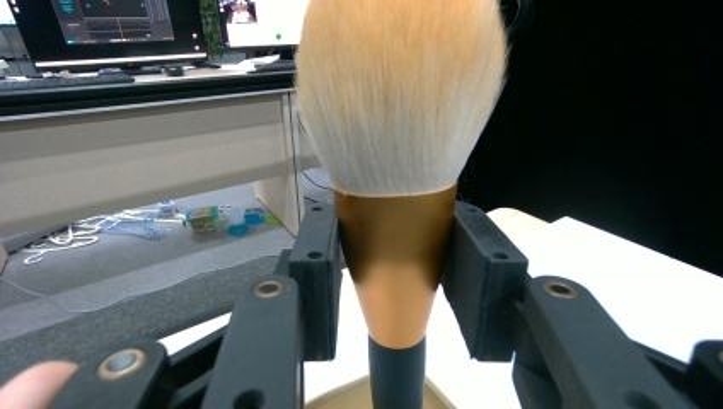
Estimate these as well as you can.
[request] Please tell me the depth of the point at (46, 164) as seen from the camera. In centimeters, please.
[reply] It's 114.1 cm away.
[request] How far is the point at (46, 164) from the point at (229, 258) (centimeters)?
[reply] Around 72.9 cm.
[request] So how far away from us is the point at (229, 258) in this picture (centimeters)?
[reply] Maybe 163.0 cm.
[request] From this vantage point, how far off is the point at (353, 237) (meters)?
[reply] It's roughly 0.090 m from the lens.
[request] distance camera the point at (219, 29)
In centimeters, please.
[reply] Depth: 160.9 cm.
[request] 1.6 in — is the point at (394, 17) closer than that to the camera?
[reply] no
